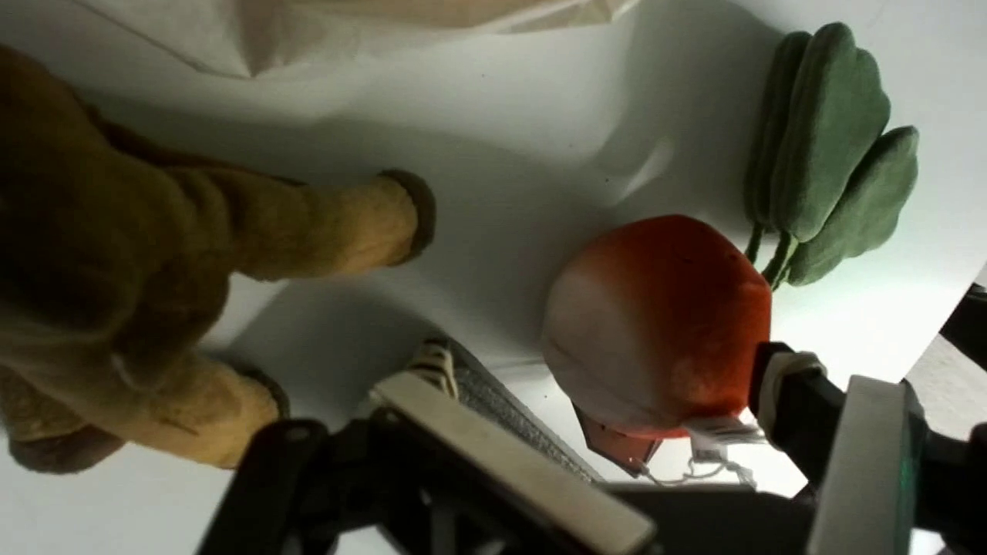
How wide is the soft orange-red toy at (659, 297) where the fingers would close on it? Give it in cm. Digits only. 8
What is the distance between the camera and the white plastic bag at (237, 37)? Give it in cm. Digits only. 17
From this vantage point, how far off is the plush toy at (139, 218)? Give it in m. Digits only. 0.11
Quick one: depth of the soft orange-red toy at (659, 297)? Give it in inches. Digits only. 7
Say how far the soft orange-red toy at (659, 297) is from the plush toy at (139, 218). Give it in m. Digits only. 0.14
